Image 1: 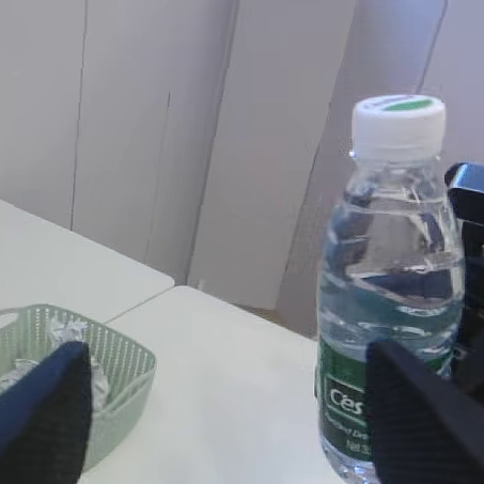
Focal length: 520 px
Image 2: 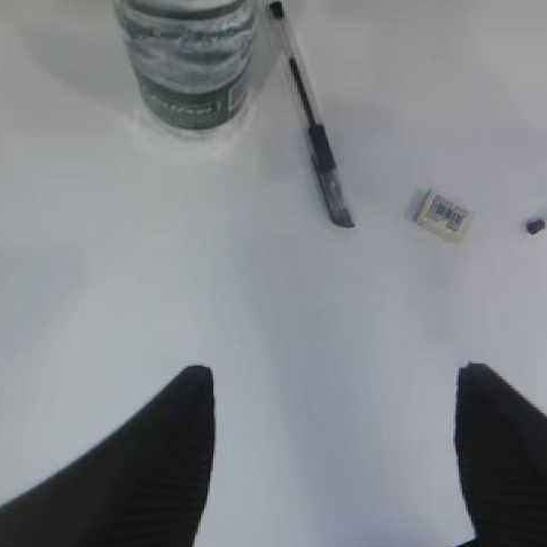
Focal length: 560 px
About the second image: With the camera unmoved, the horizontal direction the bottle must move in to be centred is right.
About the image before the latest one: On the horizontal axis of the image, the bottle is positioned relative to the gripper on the right.
